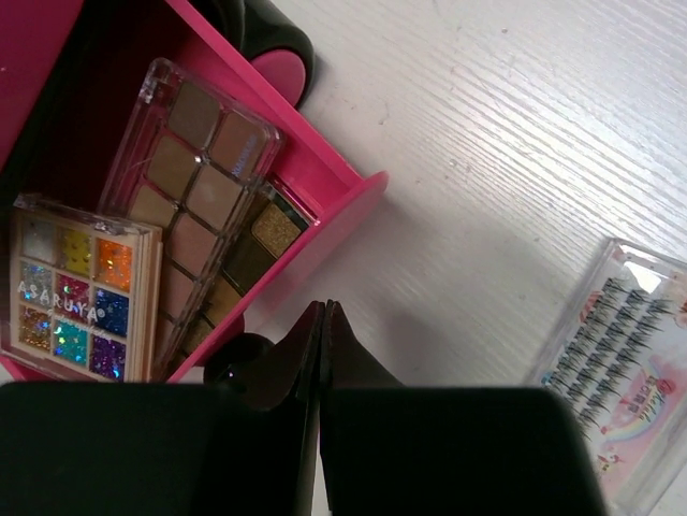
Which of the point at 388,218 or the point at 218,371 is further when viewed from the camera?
the point at 388,218

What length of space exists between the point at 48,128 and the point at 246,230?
0.235 feet

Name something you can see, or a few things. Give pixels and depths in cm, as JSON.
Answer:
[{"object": "flat packet", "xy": [633, 376], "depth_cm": 18.1}, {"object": "square palette", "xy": [79, 290], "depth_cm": 16.1}, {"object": "white table", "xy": [462, 140], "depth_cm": 19.7}, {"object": "long palette", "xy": [199, 183], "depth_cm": 14.8}]

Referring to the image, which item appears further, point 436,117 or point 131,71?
point 436,117

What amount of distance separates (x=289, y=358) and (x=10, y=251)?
0.485 feet

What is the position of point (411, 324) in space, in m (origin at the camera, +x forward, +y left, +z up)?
(0.217, -0.035, -0.031)

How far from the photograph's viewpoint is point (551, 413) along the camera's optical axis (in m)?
0.03

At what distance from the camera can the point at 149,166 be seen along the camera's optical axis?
0.16 meters

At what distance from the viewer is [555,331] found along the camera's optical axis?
19.1 centimetres

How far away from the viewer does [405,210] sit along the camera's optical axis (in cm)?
21.1

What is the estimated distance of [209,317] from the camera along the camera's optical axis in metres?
0.17

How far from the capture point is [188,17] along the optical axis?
4.93 inches

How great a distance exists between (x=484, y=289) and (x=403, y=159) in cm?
7.5

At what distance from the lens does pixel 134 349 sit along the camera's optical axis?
0.15 meters

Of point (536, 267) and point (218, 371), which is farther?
point (536, 267)

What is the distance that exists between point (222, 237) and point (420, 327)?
11.3cm

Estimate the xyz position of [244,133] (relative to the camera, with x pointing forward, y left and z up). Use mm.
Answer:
(139, 33, 43)

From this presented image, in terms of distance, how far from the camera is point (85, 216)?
154mm
